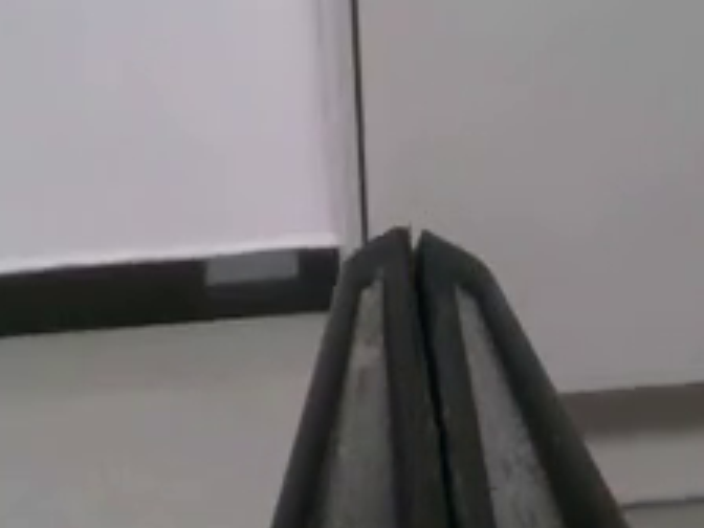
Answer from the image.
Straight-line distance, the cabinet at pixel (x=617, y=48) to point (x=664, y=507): fourteen inches.
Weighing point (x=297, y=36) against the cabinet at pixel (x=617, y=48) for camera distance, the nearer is the cabinet at pixel (x=617, y=48).
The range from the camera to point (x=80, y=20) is twenty-seven inches.
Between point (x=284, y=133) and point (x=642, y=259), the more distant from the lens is point (x=284, y=133).
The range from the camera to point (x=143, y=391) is thirty-one inches.
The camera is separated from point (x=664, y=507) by twenty-eight inches.
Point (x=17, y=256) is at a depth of thirty-one inches.
